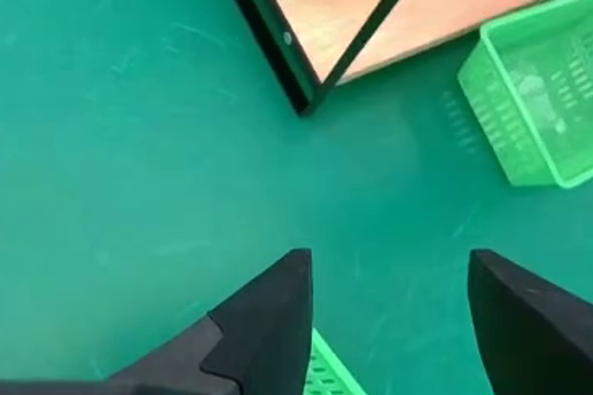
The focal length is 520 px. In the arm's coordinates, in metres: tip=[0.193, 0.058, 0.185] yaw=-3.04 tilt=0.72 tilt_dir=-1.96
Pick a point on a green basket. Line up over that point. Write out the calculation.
Green basket: at (576, 90)
Going straight down, the gripper lands at: (227, 307)
Error right in the image: about 0.258 m
Error up in the image: about 0.168 m
Image right, in the arm's axes = (cos(yaw), sin(yaw)) = (cos(-3.04), sin(-3.04)) = (-0.995, -0.101)
Image up, in the arm's axes = (-sin(yaw), cos(yaw)) = (0.101, -0.995)
Move = error right * image right + error up * image up = 0.258 * (-0.995, -0.101) + 0.168 * (0.101, -0.995) = (-0.240, -0.193) m
Goal = tip + move = (0.193, 0.058) + (-0.240, -0.193) = (-0.047, -0.135) m
Length of the move = sqrt((-0.240)^2 + (-0.193)^2) = 0.308 m
Lined up to begin with (within 0.02 m)? 0.308 >= 0.02, so no
